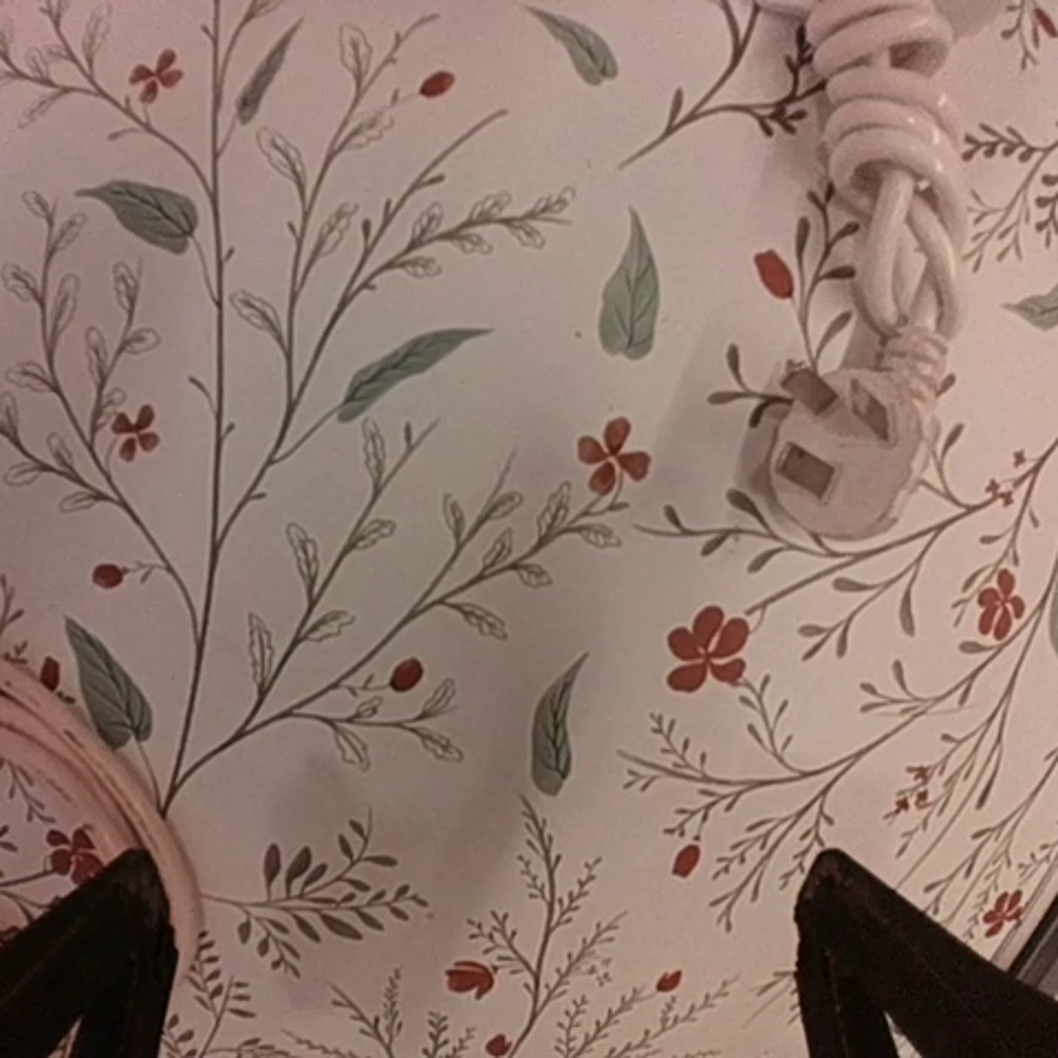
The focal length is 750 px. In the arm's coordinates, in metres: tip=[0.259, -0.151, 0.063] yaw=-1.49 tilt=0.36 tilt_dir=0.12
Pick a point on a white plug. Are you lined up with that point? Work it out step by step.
White plug: pixel (836, 452)
Going straight down, the gripper lands at: (487, 743)
Offset right in the image ≈ 0.066 m
Offset up in the image ≈ 0.063 m
Image right, in the arm's axes = (cos(yaw), sin(yaw)) = (cos(-1.49), sin(-1.49)) = (0.081, -0.997)
Image up, in the arm's axes = (-sin(yaw), cos(yaw)) = (0.997, 0.081)
Move = offset right × image right + offset up × image up = 0.066 × (0.081, -0.997) + 0.063 × (0.997, 0.081) = (0.068, -0.061) m
New position = tip + move = (0.259, -0.151) + (0.068, -0.061) = (0.327, -0.212) m
Distance to move = √(0.068² + (-0.061)²) = 0.091 m
Lined up (within 0.02 m)? 0.091 ≥ 0.02, so no
